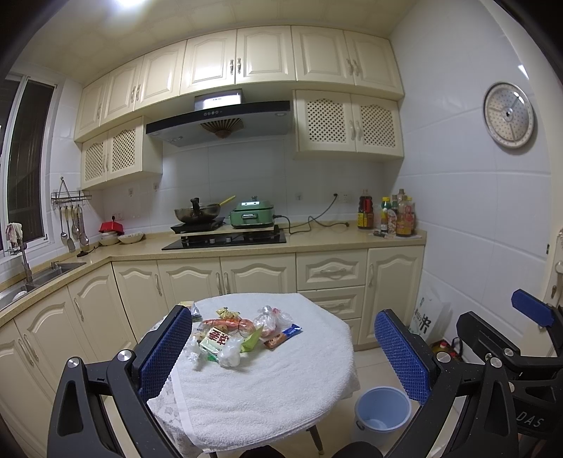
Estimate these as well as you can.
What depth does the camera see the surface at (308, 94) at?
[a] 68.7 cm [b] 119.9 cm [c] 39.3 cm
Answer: [b]
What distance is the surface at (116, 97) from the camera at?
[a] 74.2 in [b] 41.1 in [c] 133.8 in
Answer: [b]
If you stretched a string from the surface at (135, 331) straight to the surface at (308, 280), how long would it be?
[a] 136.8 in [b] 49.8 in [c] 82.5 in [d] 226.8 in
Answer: [b]
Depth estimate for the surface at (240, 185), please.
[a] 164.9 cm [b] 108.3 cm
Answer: [a]
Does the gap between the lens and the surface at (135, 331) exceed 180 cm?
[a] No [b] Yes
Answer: [a]
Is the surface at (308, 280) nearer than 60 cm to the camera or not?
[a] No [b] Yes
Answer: [a]
